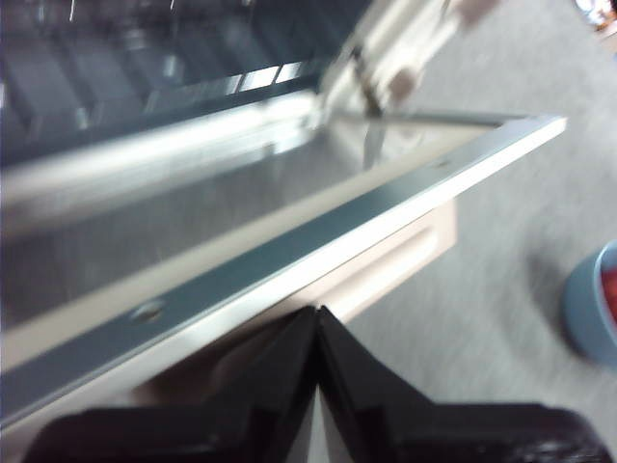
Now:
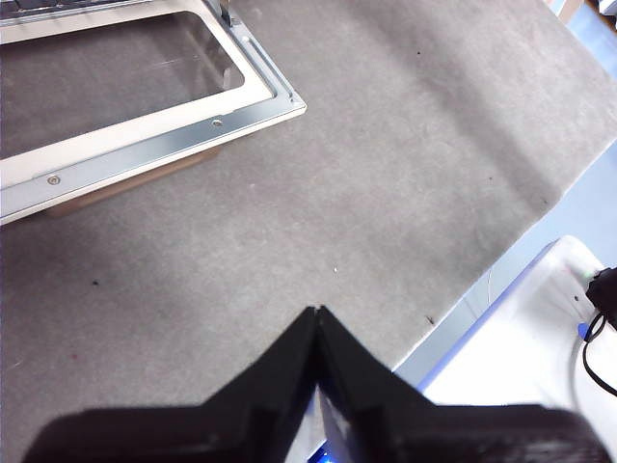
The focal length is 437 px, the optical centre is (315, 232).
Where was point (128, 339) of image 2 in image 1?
out of view
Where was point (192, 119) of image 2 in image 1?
hidden
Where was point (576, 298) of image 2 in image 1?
out of view
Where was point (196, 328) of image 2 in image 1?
out of view
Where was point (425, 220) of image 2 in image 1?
hidden
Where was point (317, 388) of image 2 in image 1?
on the gripper
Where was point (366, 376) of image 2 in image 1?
on the gripper
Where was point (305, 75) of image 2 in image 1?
hidden
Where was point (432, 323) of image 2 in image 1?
out of view
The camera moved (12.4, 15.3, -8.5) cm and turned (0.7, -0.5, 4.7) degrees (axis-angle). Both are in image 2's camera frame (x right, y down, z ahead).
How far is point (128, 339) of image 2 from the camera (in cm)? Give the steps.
In image 1: out of view, so can't triangulate
Depth by eye ≈ 29.6 cm
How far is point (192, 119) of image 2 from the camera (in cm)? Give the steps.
In image 1: hidden, so can't triangulate
Depth by eye ≈ 33.5 cm
